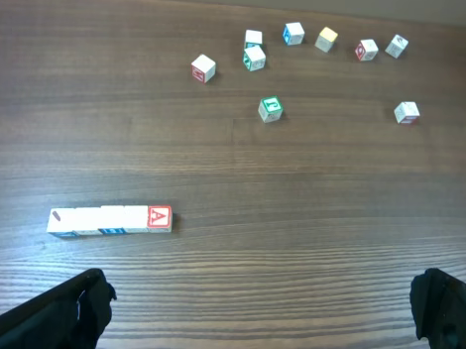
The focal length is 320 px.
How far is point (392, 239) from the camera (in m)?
0.512
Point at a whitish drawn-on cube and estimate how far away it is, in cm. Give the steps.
Pixel: (202, 66)
Edges: (193, 62), (213, 75)
Size in the image = √((213 − 193)² + (75 − 62)²) = 24 px
Actual size ≈ 3.9 cm
Distance = focal length × actual size / size in the image = 320 × 3.9 / 24 = 52.0 cm
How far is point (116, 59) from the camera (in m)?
0.556
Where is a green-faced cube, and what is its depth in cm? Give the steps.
Pixel: (271, 107)
Edges: (265, 98), (276, 120)
Size in the image = √((276 − 265)² + (120 − 98)²) = 25 px
Actual size ≈ 4.2 cm
Distance = focal length × actual size / size in the image = 320 × 4.2 / 25 = 53.8 cm
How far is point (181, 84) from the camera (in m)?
0.559
